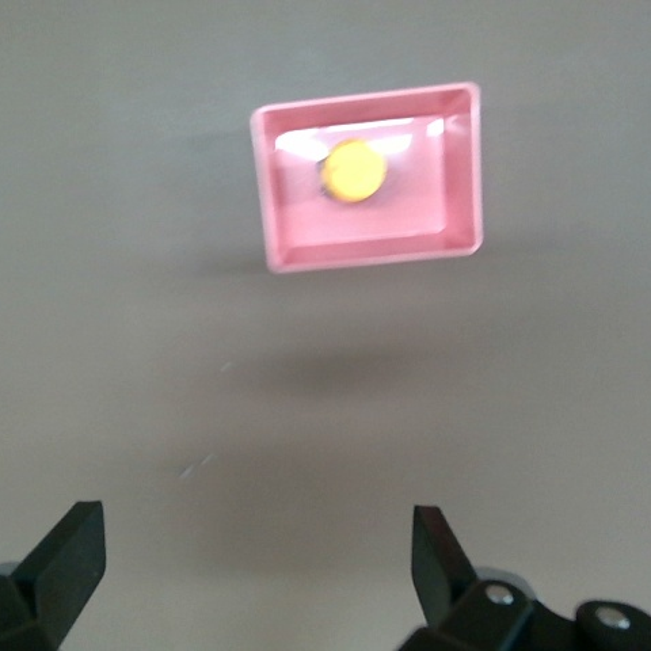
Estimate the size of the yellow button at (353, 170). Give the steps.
Physical size: about 4.0 cm
Edges: (332, 197), (372, 148)
Size in the image = sqrt((372 - 332)^2 + (197 - 148)^2) = 63 px
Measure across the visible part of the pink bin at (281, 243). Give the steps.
Physical size: about 14.9 cm
Edges: (259, 192), (479, 167)
Size in the image = sqrt((479 - 259)^2 + (192 - 167)^2) = 221 px
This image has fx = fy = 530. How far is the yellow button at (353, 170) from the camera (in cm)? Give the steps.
Depth = focal length * physical size / size in the image = 530 * 4.0 / 63 = 33.7 cm
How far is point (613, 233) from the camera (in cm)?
42.0
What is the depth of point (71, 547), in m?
0.128
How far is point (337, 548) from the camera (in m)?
0.505
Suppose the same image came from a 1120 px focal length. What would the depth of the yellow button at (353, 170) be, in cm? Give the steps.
Depth = focal length * physical size / size in the image = 1120 * 4.0 / 63 = 71.1 cm
